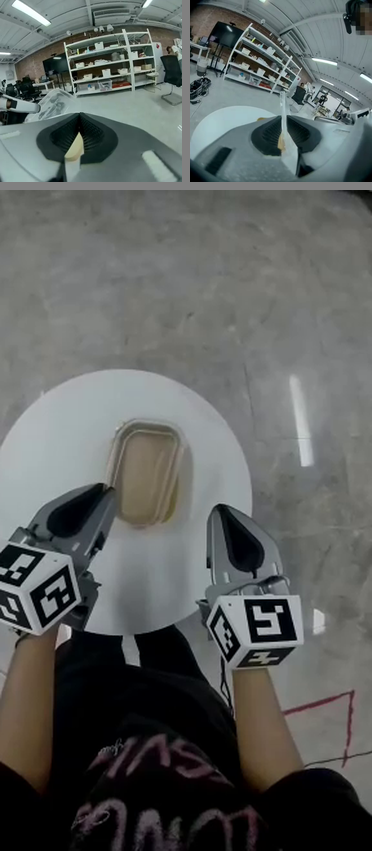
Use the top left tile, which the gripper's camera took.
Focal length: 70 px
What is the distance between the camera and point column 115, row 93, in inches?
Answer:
95.0
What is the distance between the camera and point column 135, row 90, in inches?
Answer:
90.6
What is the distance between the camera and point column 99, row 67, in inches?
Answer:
107.7
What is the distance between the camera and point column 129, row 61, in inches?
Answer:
78.8
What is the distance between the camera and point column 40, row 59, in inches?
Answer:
107.4
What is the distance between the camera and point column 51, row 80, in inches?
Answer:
117.6
